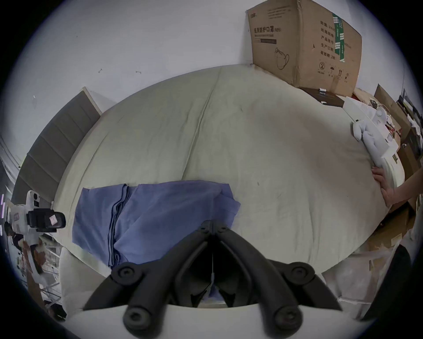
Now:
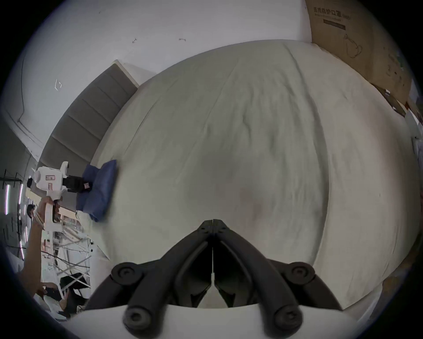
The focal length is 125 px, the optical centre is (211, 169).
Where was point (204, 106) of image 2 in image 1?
[132, 138]
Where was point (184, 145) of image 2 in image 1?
[115, 166]
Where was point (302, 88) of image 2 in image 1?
[200, 112]
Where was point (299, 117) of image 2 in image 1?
[182, 137]
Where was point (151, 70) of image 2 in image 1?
[113, 100]
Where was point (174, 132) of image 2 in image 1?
[112, 157]
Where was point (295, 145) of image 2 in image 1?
[171, 158]
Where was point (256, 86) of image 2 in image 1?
[167, 118]
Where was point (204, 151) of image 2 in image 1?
[123, 169]
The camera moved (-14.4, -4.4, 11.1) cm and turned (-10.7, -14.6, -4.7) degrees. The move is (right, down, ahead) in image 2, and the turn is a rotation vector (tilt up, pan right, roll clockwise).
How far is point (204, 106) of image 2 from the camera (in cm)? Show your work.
Same point in image 1: (132, 138)
Lens distortion: too large to triangulate
Depth ≈ 27.9 cm
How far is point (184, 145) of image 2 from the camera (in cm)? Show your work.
Same point in image 1: (115, 166)
Lens distortion: too large to triangulate
Depth ≈ 24.4 cm
